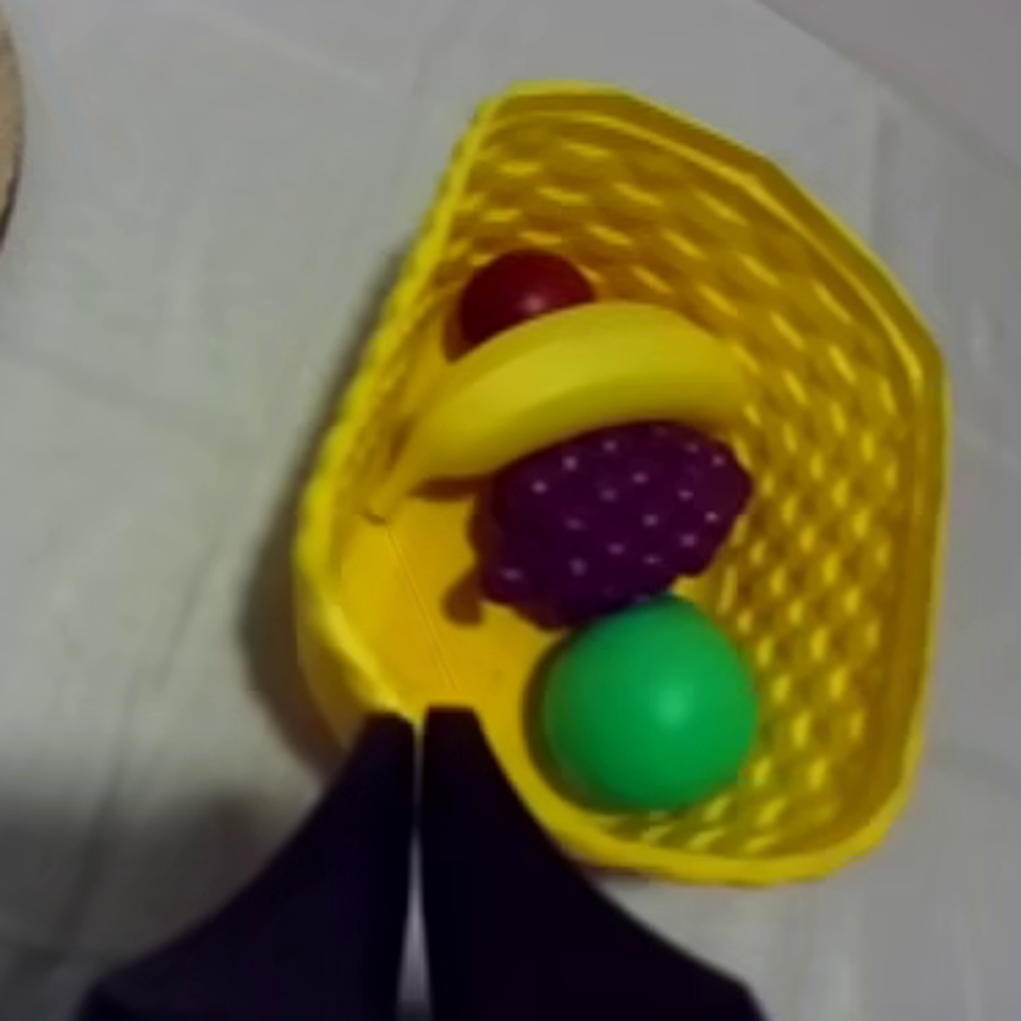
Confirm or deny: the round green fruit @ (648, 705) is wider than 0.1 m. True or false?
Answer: False
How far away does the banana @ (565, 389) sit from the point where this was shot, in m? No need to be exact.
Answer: 0.31 m
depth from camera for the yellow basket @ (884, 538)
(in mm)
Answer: 318 mm
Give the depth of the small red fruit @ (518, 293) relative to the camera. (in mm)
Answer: 343 mm
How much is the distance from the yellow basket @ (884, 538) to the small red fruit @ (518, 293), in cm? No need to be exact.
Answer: 14 cm
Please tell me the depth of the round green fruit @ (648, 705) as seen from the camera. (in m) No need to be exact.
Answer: 0.30 m
